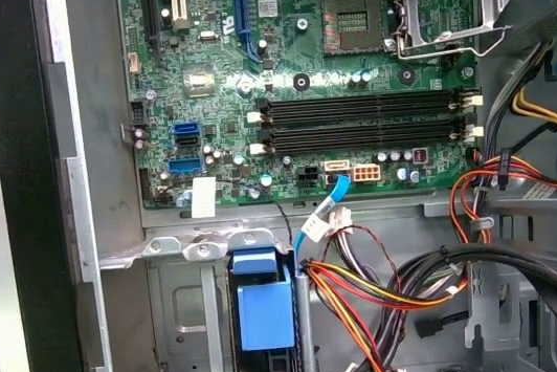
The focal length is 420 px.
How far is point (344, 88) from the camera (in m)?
0.293
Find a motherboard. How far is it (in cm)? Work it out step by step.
Position in the image: (273, 93)
Endpoints: (130, 100), (474, 83)
Span in the image = √((474 - 130)² + (100 - 83)²) = 344 px
Physical span ≈ 24.5 cm
Depth = focal length × physical span / span in the image = 420 × 24.5 / 344 = 29.9 cm
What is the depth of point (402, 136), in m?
0.293
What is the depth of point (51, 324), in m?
0.145
